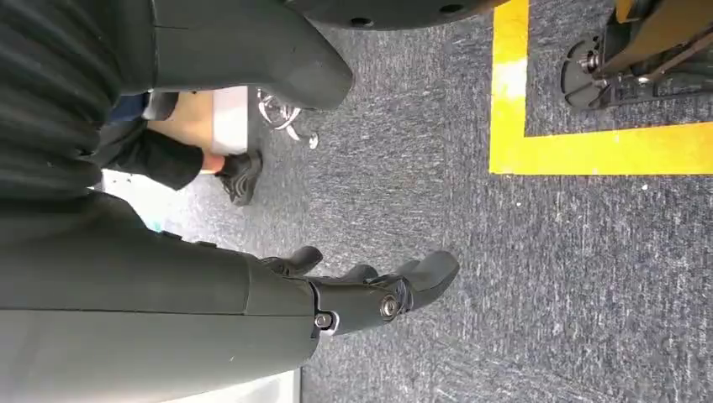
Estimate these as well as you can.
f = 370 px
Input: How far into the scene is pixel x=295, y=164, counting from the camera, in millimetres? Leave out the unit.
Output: 1044
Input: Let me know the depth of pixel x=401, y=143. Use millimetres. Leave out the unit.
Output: 758
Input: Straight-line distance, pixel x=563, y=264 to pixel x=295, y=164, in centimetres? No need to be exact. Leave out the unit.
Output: 73
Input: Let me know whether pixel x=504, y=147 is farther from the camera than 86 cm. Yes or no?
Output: no
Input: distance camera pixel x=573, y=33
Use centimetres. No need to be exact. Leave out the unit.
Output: 51
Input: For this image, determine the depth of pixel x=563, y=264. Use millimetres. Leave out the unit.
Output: 543
